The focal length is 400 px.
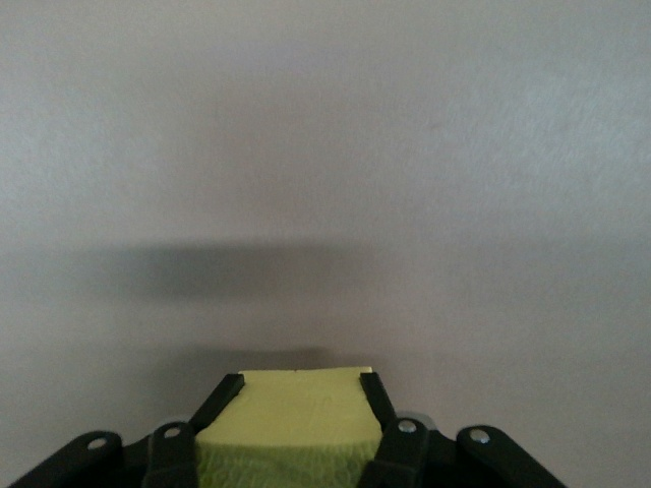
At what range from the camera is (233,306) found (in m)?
0.214

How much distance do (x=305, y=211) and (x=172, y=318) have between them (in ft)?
0.316

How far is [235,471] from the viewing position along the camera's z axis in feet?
0.358

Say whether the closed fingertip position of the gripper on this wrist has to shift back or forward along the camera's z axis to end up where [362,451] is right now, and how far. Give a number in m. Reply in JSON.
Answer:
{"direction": "back", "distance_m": 0.055}

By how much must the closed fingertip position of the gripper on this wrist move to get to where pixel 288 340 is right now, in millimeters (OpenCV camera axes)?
(-10, -9, 48)

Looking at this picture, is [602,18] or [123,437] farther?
[123,437]

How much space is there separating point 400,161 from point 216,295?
0.395ft

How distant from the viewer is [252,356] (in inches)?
8.47

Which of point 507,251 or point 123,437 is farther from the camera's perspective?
point 123,437

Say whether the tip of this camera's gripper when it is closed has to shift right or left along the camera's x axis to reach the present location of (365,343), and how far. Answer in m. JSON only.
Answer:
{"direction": "right", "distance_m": 0.031}

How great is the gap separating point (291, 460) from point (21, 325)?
21.0 centimetres

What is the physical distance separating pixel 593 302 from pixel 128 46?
27.2cm

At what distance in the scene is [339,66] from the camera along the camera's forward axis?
0.194 m

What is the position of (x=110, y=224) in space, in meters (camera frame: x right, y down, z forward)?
(-0.122, -0.012, 0.220)

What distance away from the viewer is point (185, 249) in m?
0.215

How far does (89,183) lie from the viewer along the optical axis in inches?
8.63

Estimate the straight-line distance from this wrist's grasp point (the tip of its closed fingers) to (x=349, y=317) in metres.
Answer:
0.053

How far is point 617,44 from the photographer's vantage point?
17.7 centimetres

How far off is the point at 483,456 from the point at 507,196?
0.129 metres

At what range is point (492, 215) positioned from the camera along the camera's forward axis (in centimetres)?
19.2

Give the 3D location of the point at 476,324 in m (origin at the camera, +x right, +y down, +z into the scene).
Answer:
(0.075, 0.040, 0.198)

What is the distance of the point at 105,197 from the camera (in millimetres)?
219

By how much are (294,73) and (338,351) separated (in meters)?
0.145

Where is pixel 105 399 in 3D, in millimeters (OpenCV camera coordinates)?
(-130, 89, 227)

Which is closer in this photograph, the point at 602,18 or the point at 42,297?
the point at 602,18
